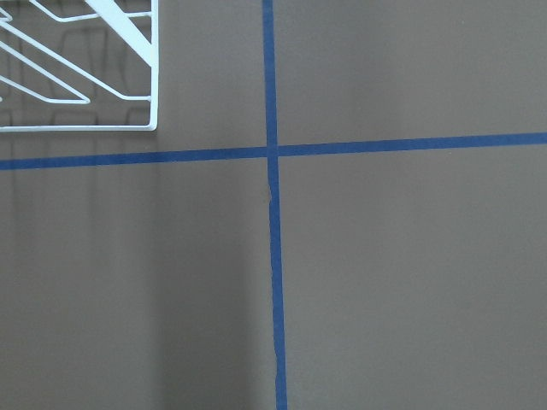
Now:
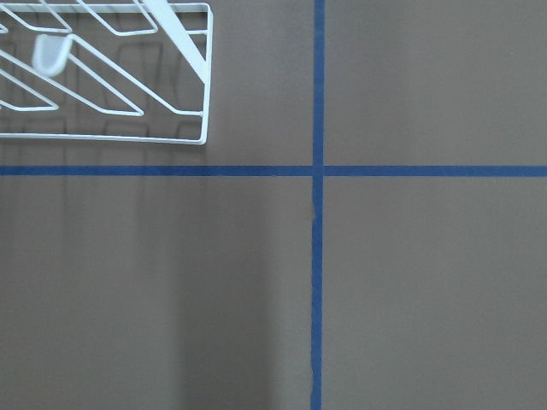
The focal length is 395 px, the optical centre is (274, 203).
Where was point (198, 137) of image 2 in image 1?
[148, 123]
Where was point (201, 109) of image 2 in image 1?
[149, 94]
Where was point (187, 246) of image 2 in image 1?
[143, 235]
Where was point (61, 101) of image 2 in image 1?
[5, 93]
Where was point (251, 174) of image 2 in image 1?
[205, 158]
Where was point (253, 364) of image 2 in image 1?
[216, 351]
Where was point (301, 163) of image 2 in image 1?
[255, 144]
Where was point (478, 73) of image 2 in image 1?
[429, 45]
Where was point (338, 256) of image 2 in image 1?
[296, 237]
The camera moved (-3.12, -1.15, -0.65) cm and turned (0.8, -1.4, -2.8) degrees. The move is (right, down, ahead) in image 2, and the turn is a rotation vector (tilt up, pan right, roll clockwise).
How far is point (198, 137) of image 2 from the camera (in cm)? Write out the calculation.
In image 1: (148, 123)
Lens distortion: small
Without the rotation = (148, 123) rotated by (-0.8, 1.4, 2.8) degrees = (163, 124)
Parallax in x = 163 - 198 = -35 px
Pixels from centre = 163 - 274 = -111 px
Depth = (focal length * move right - pixels from centre * move ahead) / parallax = (395 * (-3.12) - (-111) * (-0.65)) / (-35) = (-1232.4 - 72.15) / (-35) = -1304.55 / (-35) = 37.3 cm
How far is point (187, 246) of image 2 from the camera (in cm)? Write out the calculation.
In image 1: (143, 235)
Lens distortion: small
Without the rotation = (143, 235) rotated by (-0.8, 1.4, 2.8) degrees = (152, 234)
Parallax in x = 152 - 187 = -35 px
Pixels from centre = 152 - 274 = -122 px
Depth = (focal length * move right - pixels from centre * move ahead) / parallax = (395 * (-3.12) - (-122) * (-0.65)) / (-35) = (-1232.4 - 79.3) / (-35) = -1311.7 / (-35) = 37.5 cm
